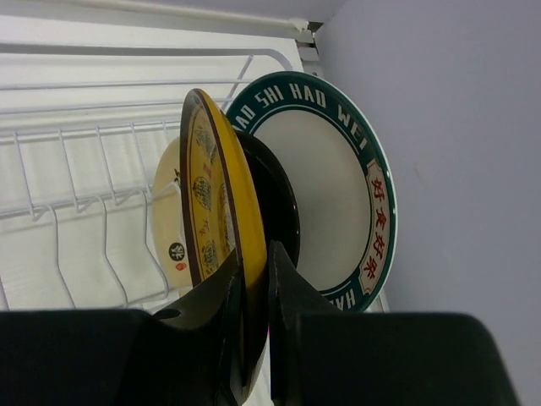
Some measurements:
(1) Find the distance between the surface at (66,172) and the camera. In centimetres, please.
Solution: ~29.6 cm
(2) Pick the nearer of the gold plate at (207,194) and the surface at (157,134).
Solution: The gold plate at (207,194)
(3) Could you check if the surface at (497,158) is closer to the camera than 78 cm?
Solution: Yes
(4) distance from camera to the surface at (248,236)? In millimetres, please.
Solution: ~117 mm
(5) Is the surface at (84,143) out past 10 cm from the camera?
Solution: Yes
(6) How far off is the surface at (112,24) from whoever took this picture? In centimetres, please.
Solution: ~34.7 cm
